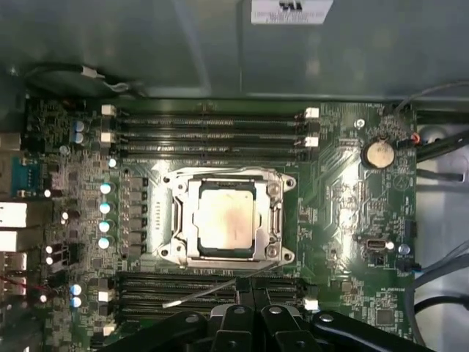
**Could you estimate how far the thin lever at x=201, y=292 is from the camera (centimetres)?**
21.8 centimetres

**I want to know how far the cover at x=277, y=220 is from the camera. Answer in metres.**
0.214 metres

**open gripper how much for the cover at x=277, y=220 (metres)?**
0.100 metres

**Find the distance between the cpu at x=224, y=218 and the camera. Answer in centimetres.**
21.4 centimetres

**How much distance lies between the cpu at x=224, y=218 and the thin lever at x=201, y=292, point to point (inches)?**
2.3 inches

